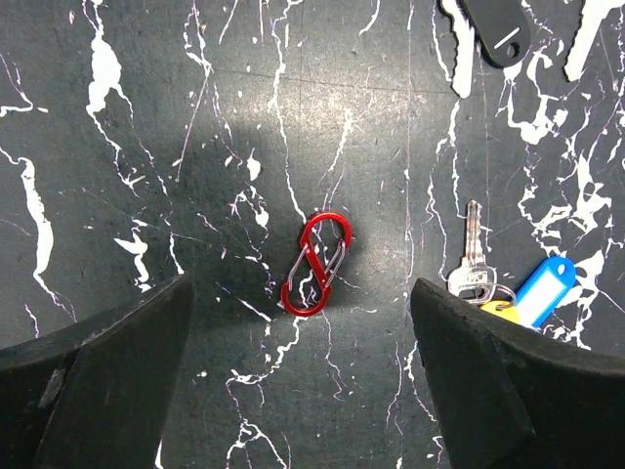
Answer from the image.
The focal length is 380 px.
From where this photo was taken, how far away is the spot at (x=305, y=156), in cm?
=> Roughly 16.7 cm.
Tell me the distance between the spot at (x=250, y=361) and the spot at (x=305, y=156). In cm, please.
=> Around 10.1 cm, point to point.
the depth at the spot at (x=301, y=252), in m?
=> I'd estimate 0.169 m.
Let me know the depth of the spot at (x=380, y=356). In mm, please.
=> Looks like 195 mm.
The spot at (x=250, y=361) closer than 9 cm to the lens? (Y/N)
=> N
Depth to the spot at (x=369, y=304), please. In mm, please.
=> It's 188 mm away.
